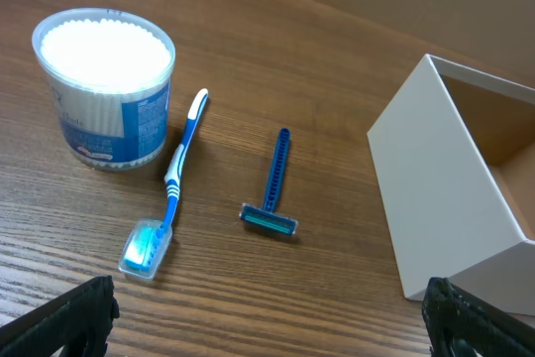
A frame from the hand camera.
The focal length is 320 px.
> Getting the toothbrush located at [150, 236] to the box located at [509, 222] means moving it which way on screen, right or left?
right
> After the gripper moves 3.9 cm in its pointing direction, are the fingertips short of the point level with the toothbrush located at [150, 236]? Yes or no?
yes
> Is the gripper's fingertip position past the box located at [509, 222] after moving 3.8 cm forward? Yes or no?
no
